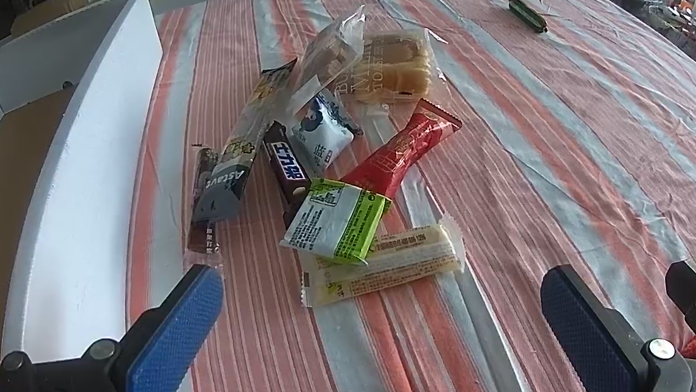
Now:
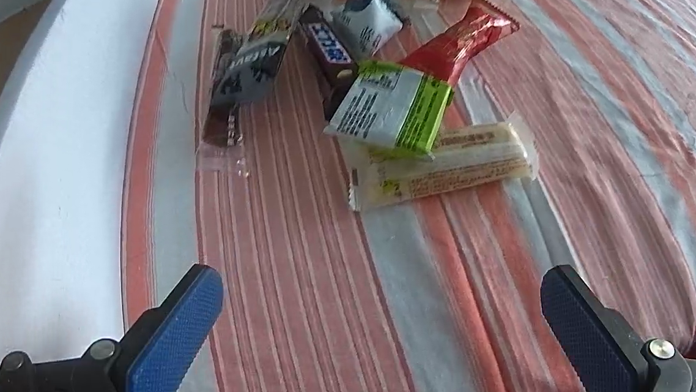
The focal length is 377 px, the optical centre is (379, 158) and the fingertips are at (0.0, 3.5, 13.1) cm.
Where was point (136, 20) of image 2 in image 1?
[129, 135]
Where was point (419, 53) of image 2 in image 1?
[364, 166]
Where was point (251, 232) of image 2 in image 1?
[227, 324]
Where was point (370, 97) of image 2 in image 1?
[316, 213]
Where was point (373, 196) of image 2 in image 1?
[321, 296]
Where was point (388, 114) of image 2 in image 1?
[330, 228]
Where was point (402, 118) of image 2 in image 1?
[341, 231]
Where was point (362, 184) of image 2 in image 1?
[313, 286]
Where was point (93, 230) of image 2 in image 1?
[104, 317]
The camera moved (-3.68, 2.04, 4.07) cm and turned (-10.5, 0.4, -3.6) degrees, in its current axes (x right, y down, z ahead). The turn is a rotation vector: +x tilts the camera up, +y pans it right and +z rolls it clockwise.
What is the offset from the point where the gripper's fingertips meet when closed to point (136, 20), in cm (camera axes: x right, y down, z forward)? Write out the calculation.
Same point in image 1: (129, 135)
Lens distortion: too large to triangulate
Depth: about 22.7 cm
Right of the camera: about -18.4 cm
Down from the camera: about -10.4 cm
Offset = (right, down, depth) - fingertips = (-18.4, -10.4, 22.7) - (0.0, 3.5, 13.1) = (-18.4, -13.9, 9.6) cm
Would the fingertips close on that exact spot? no
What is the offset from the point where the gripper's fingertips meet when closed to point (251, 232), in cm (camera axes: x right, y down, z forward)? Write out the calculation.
Same point in image 1: (227, 324)
Lens distortion: too large to triangulate
Depth: about 17.4 cm
Right of the camera: about -6.3 cm
Down from the camera: about 3.6 cm
Offset = (right, down, depth) - fingertips = (-6.3, 3.6, 17.4) - (0.0, 3.5, 13.1) = (-6.3, 0.1, 4.3) cm
Would the fingertips close on that exact spot? no
